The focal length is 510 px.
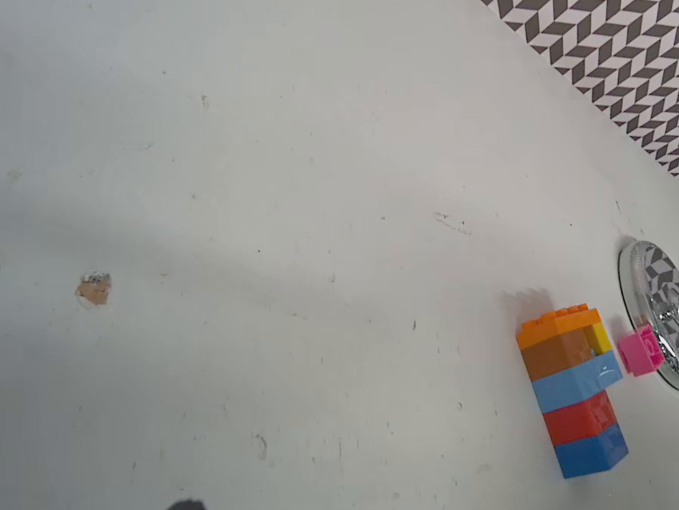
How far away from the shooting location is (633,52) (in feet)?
1.869

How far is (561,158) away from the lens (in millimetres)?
487

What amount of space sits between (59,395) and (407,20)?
0.334 meters

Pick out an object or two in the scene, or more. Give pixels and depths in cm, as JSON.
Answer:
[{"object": "stacked lego", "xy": [575, 394], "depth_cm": 29.7}]

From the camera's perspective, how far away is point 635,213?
56.9 cm

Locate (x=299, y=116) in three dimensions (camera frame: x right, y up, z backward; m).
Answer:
(-0.019, 0.070, -0.283)

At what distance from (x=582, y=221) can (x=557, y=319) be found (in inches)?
7.44

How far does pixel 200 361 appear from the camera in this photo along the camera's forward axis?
0.203 metres

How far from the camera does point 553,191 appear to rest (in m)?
0.445

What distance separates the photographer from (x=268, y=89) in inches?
10.86

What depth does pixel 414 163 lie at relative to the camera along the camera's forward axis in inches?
13.04

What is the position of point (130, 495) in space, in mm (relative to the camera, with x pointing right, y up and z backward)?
(-62, -69, -176)

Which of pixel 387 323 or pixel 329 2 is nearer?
pixel 387 323

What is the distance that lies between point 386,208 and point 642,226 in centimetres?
43.5

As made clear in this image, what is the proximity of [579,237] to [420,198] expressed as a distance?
21.2 cm

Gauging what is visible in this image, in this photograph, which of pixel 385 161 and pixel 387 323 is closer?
pixel 387 323

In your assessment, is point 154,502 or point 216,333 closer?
point 154,502

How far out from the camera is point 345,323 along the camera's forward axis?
0.249m
